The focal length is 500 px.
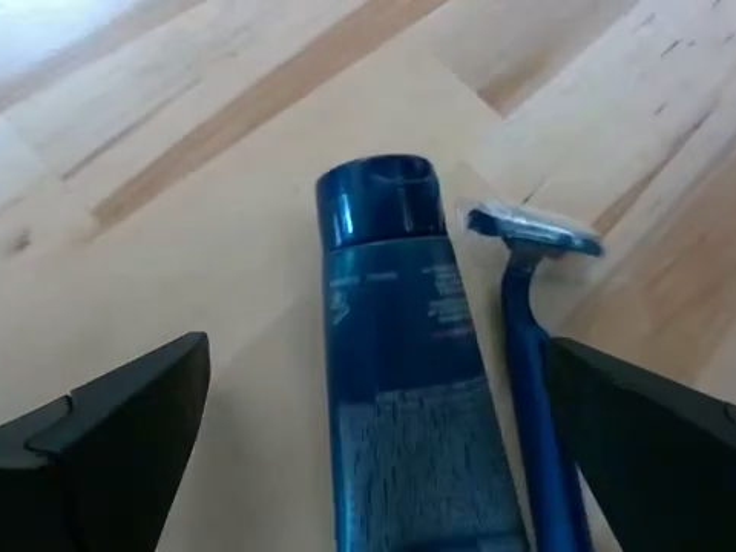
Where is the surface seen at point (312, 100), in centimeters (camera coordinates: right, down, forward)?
(-1.6, -5.0, 14.0)

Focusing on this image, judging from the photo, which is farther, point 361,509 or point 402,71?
point 402,71

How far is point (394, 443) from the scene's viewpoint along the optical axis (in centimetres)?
9.7

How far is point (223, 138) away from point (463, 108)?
0.072 metres

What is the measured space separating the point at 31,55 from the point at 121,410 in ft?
0.355

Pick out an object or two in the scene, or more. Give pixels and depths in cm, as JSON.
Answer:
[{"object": "thin blue disposable razor", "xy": [532, 353], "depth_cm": 12.2}, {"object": "flat cap", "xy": [381, 203], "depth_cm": 10.1}]

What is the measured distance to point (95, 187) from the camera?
0.117 meters

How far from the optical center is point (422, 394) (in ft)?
0.323

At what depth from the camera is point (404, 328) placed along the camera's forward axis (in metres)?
0.098

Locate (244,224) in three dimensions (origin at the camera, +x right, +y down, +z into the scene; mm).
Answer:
(-31, -13, 123)

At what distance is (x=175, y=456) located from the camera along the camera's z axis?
0.086m

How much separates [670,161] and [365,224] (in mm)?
119

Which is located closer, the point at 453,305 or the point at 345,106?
the point at 453,305

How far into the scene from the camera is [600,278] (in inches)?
5.65

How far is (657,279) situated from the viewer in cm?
14.8

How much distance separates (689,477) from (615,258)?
0.087 metres

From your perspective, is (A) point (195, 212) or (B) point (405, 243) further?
(A) point (195, 212)

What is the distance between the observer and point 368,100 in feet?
0.475
